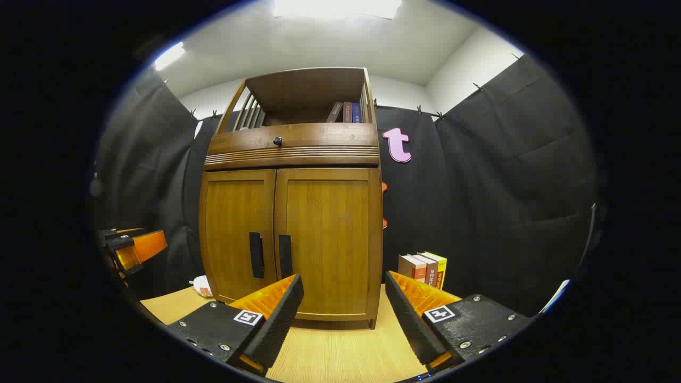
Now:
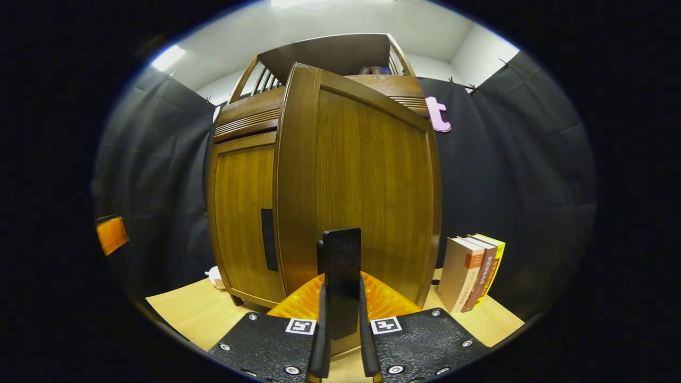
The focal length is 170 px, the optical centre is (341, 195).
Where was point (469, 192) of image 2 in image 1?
[424, 214]
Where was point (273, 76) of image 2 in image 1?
[257, 102]
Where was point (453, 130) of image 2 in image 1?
[412, 160]
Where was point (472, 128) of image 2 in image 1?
[431, 157]
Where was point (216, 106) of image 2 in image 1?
[198, 121]
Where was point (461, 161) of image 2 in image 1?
[417, 188]
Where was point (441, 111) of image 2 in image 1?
[404, 142]
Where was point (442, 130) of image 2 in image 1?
[402, 161]
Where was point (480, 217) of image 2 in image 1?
[435, 236]
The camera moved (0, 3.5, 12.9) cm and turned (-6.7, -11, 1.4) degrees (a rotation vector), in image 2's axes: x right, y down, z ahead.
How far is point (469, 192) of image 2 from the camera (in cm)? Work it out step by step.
Match in image 1: (424, 214)
Lens distortion: too large to triangulate
Estimated depth ≈ 75.3 cm
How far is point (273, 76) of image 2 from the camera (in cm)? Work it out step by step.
Match in image 1: (257, 102)
Lens distortion: too large to triangulate
Estimated depth ≈ 65.3 cm
